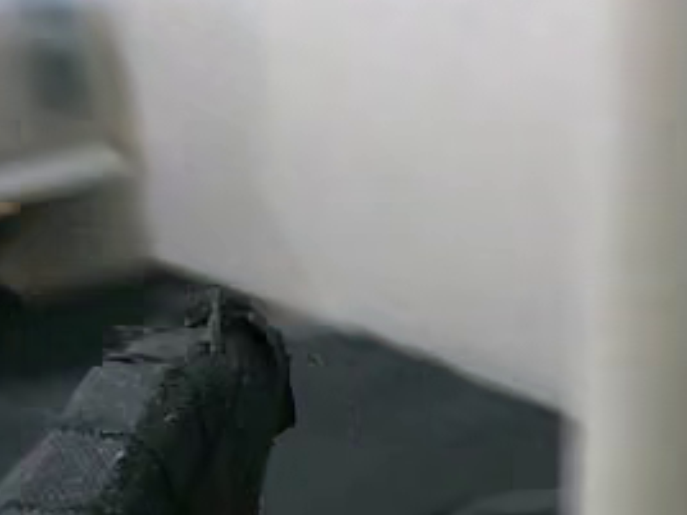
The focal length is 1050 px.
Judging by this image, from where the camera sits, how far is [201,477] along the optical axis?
0.08 meters

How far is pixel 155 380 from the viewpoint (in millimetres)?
85

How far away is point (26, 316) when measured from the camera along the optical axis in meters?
0.85

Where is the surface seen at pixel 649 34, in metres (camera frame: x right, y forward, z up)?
(0.034, 0.112, 0.025)

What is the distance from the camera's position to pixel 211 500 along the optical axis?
0.09m

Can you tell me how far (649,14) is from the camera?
112 mm

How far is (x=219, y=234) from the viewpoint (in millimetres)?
883

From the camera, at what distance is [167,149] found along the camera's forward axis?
35.67 inches

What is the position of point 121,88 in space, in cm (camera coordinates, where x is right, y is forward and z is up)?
(-17.6, 87.8, 13.7)

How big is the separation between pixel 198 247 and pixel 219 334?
0.82m

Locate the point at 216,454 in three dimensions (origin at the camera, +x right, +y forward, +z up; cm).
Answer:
(-1.0, 8.7, -1.6)

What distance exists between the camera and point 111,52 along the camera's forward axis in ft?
2.82

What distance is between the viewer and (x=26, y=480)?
0.243 ft
